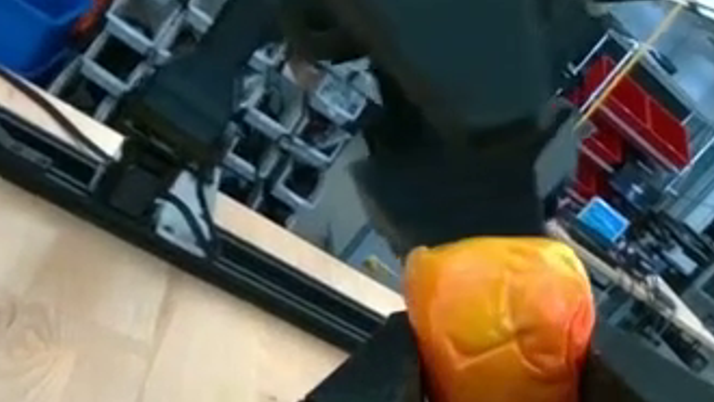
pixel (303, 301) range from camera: 28 in
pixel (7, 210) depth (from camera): 22 in
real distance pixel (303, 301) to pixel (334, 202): 107 in
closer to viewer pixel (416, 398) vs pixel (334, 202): pixel (416, 398)
